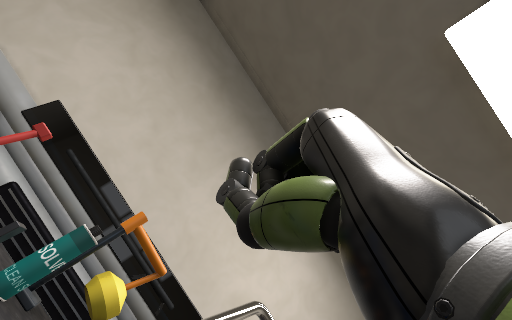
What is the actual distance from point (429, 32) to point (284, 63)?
148.8 centimetres

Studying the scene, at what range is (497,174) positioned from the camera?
87.91 inches

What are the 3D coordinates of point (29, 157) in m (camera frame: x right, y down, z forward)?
(-1.793, -0.020, 2.211)

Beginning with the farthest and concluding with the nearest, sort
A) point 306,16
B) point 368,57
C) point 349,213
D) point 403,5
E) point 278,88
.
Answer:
point 278,88 → point 306,16 → point 368,57 → point 403,5 → point 349,213

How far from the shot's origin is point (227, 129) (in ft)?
10.920

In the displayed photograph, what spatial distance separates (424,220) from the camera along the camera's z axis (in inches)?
2.76

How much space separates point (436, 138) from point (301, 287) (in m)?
2.068

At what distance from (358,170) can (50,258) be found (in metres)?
0.855

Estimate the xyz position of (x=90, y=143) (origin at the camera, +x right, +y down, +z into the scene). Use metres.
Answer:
(-1.528, -0.152, 2.580)

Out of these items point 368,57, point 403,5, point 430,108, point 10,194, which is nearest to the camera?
point 10,194

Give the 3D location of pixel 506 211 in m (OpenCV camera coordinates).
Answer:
(2.071, 0.426, 2.310)

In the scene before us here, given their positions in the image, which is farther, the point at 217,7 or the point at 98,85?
the point at 217,7

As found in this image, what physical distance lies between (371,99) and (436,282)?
289.6 centimetres

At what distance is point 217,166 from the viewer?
3.118 metres

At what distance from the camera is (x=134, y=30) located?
314.8 centimetres

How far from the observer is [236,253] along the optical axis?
2.916 m

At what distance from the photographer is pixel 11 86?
2.260 m

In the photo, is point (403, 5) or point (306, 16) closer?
point (403, 5)

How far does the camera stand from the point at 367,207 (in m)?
0.081

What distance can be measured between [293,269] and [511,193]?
6.915 feet

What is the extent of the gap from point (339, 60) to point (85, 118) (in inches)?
98.01

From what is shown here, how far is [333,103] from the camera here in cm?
300.6

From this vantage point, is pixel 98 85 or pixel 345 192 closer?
pixel 345 192
